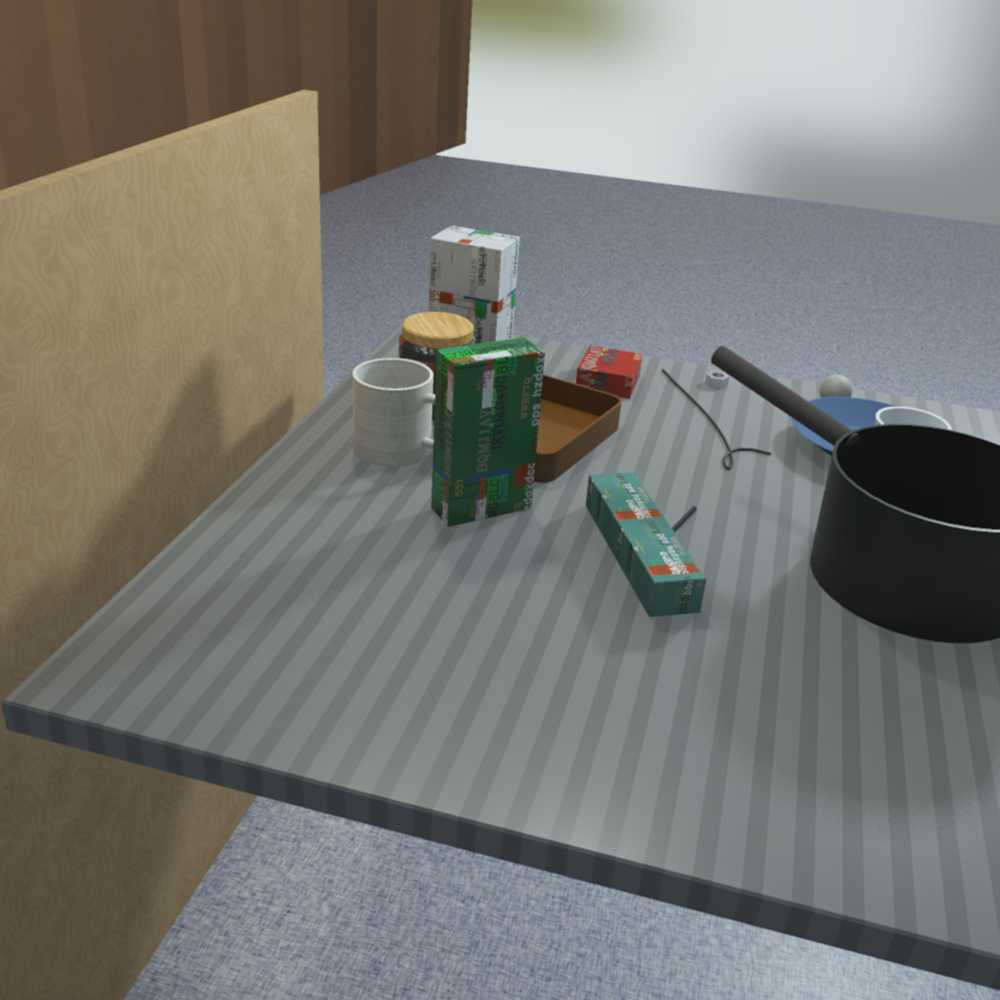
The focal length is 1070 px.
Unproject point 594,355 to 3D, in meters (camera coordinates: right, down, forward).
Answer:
(0.121, -0.184, 1.363)

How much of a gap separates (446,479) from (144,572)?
0.285m

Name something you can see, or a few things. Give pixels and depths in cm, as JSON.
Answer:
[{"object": "ball", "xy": [836, 387], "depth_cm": 132.0}]

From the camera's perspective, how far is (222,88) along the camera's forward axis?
4.085 metres

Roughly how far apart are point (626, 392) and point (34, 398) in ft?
2.230

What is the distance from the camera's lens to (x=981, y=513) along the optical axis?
1037 millimetres

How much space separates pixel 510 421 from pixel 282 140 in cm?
58.3

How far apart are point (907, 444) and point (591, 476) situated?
0.309m

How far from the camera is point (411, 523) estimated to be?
1.038m

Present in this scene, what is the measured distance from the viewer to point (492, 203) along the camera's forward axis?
4919 mm

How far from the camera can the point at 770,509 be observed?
3.628 ft

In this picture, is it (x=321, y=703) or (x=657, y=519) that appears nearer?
(x=321, y=703)

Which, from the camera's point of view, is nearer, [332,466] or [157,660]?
[157,660]

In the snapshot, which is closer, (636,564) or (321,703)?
(321,703)

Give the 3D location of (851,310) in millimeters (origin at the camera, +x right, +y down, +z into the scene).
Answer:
(1287, -694, 3909)

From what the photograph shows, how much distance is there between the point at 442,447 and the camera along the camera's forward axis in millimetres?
1010

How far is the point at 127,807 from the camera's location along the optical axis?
1282 mm

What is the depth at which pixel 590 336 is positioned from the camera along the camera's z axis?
3.516m
